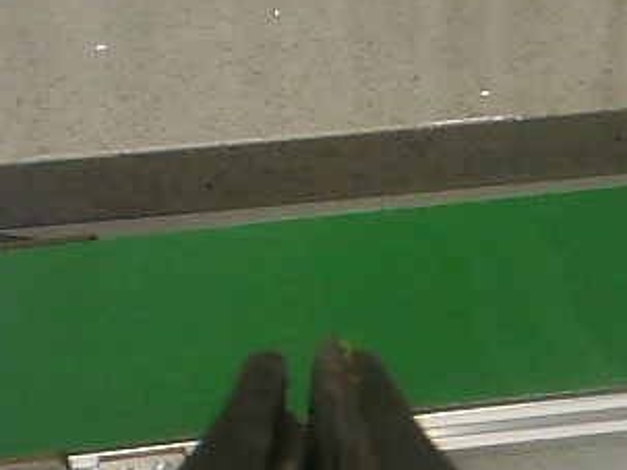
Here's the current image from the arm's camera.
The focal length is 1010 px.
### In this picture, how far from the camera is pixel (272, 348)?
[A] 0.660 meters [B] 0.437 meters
B

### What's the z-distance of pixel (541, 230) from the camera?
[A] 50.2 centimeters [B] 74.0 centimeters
A

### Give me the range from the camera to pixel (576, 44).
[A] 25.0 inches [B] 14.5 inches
A

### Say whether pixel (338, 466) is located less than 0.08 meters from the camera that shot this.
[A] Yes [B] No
B

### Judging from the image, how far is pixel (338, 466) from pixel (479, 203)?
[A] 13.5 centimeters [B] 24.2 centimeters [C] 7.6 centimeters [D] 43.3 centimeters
D

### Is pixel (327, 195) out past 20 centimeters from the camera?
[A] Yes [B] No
A

